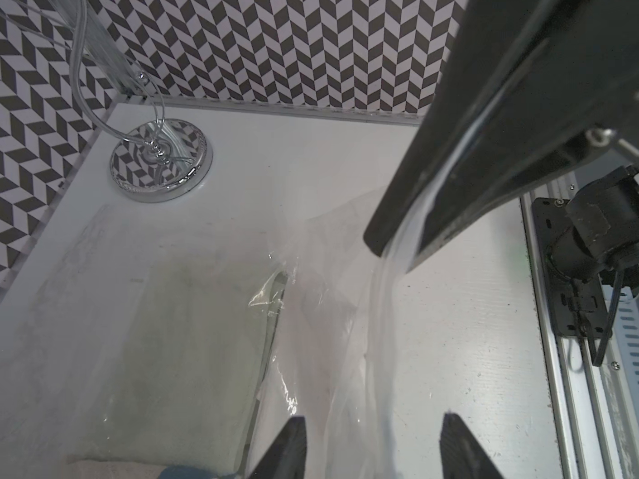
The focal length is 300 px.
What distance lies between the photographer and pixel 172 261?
43.9 cm

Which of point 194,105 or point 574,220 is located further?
point 194,105

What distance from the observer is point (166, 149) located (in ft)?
1.642

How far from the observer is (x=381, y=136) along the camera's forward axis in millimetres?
511

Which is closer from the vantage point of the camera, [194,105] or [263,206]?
[263,206]

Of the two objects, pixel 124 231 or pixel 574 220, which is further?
pixel 124 231

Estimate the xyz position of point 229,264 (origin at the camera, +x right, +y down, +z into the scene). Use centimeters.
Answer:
(-12.1, 3.2, 43.0)

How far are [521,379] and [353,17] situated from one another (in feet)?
1.663

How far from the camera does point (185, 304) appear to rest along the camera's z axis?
1.336ft

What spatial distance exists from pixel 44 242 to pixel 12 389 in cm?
18.5

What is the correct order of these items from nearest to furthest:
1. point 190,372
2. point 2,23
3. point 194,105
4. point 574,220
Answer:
point 574,220, point 190,372, point 2,23, point 194,105

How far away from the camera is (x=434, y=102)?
2.59 inches

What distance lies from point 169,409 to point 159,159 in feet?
1.100

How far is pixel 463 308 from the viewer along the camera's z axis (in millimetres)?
373

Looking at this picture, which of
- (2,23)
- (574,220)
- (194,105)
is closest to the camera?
(574,220)

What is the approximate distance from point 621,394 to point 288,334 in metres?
0.383

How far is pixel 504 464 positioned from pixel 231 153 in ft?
1.755

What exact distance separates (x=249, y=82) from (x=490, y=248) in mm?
485

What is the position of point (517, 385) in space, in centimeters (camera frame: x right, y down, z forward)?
(22.8, 15.8, 33.0)

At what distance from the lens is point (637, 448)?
28.8 centimetres

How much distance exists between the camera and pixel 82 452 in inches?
13.62

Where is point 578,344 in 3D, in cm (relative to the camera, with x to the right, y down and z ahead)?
(30.8, 11.7, 33.4)

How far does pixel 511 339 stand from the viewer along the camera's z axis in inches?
13.80
